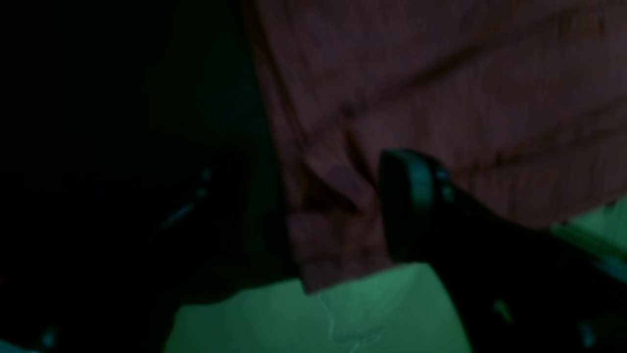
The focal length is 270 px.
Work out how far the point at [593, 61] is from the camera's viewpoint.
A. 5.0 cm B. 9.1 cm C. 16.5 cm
C. 16.5 cm
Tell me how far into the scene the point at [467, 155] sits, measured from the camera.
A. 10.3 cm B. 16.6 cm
B. 16.6 cm
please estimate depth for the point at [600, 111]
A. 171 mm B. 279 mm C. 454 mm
A. 171 mm
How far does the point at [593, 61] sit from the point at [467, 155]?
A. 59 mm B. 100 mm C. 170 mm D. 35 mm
B. 100 mm
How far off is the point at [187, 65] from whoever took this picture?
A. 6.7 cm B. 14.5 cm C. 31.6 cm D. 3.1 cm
B. 14.5 cm
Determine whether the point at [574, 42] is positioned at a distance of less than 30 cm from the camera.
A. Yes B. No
A. Yes
